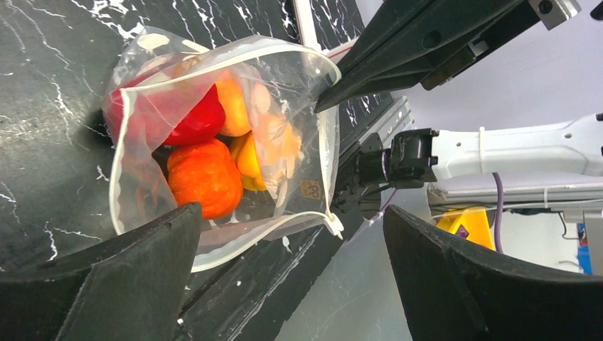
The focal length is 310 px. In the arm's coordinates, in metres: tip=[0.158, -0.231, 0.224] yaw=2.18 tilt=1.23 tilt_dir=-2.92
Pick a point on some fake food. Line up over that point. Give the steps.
Fake food: pixel (205, 177)
Going straight down, the gripper lands at: (132, 218)
Gap right in the image ≈ 0.032 m
Gap up in the image ≈ 0.035 m
Image right, in the arm's axes = (cos(yaw), sin(yaw)) = (cos(2.18), sin(2.18)) = (-0.572, 0.820)
Image up, in the arm's axes = (-sin(yaw), cos(yaw)) = (-0.820, -0.572)
Move = gap right × image right + gap up × image up = 0.032 × (-0.572, 0.820) + 0.035 × (-0.820, -0.572) = (-0.047, 0.006) m
Target = tip + move = (0.158, -0.231) + (-0.047, 0.006) = (0.111, -0.225) m
Length of the move = √((-0.047)² + 0.006²) = 0.047 m
Already lined up (within 0.02 m)? 0.047 ≥ 0.02, so no
